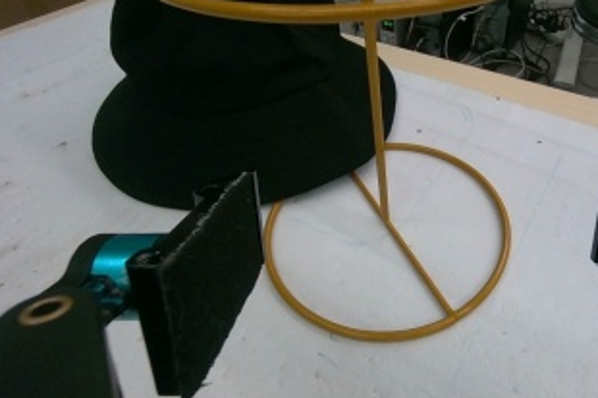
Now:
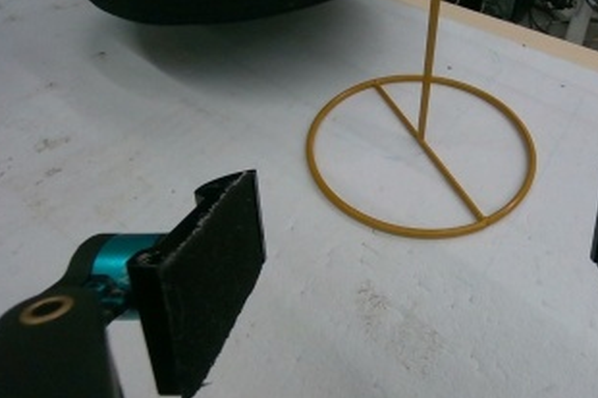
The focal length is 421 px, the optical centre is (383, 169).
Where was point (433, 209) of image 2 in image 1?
[397, 305]
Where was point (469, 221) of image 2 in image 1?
[437, 317]
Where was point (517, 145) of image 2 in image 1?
[490, 218]
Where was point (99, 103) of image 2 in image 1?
[54, 201]
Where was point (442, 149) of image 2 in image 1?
[409, 230]
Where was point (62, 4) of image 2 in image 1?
[32, 92]
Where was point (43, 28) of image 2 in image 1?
[9, 119]
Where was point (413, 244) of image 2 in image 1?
[374, 350]
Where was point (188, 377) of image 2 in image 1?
on the gripper
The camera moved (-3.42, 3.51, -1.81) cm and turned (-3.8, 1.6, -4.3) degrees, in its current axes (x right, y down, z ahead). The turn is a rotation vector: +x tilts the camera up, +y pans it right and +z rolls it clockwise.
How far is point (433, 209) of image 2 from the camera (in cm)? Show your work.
Match in image 1: (397, 305)
Lens distortion: small
Without the rotation = (397, 305) rotated by (3.8, -1.6, 4.3) degrees = (376, 275)
Shift in y = 275 - 209 = 66 px
Pixels from centre = 275 - 169 = 106 px
Depth = (focal length * move down - pixels from centre * move ahead) / shift = (421 * 3.51 - 106 * (-1.81)) / 66 = (1477.71 - (-191.86)) / 66 = 1669.57 / 66 = 25.3 cm
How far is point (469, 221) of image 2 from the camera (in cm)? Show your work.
Match in image 1: (437, 317)
Lens distortion: small
Without the rotation = (437, 317) rotated by (3.8, -1.6, 4.3) degrees = (414, 289)
Shift in y = 289 - 221 = 68 px
Pixels from centre = 289 - 169 = 120 px
Depth = (focal length * move down - pixels from centre * move ahead) / shift = (421 * 3.51 - 120 * (-1.81)) / 68 = (1477.71 - (-217.2)) / 68 = 1694.91 / 68 = 24.9 cm
